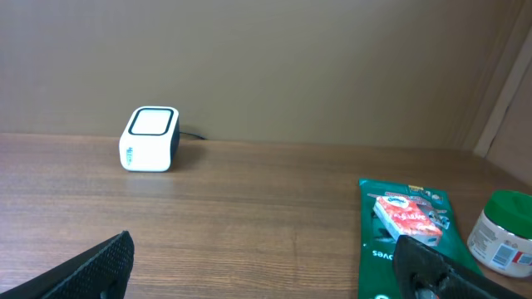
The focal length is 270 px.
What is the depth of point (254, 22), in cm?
53.6
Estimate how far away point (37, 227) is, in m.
0.355
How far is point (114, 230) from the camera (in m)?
0.358
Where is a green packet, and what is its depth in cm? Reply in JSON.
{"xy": [377, 283], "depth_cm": 28.8}
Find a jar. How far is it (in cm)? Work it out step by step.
Pixel: (499, 240)
Endpoints: (499, 190), (499, 272)
Size in the image = 272 - 190 = 82 px
True size: about 9.8 cm
Distance = focal length * true size / size in the image = 270 * 9.8 / 82 = 32.3 cm
